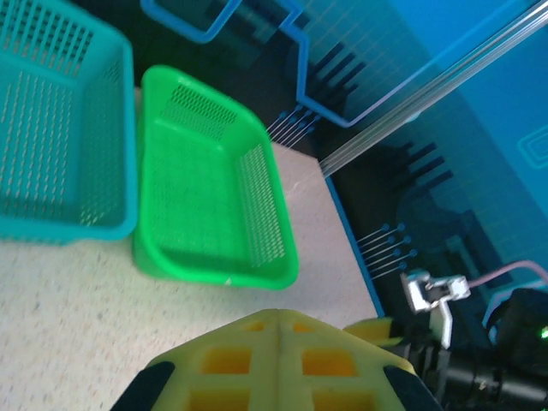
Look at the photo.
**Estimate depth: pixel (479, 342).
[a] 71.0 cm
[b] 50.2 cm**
[a]

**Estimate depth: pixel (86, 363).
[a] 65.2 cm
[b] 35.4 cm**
[b]

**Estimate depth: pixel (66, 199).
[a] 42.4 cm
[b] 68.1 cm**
[a]

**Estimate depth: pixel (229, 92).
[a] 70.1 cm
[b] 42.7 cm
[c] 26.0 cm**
[a]

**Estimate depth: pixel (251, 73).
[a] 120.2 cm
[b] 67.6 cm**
[b]

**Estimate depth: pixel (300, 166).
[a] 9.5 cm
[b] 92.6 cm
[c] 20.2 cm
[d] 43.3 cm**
[b]

